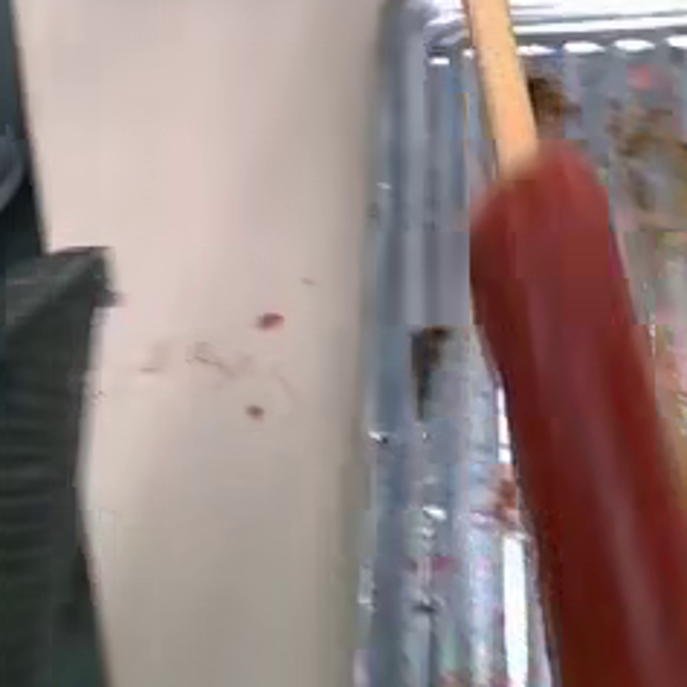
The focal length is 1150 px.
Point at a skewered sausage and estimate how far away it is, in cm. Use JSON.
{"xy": [595, 447], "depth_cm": 10.5}
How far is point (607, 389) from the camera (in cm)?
10.7
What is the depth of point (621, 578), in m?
0.100
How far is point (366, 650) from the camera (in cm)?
21.4
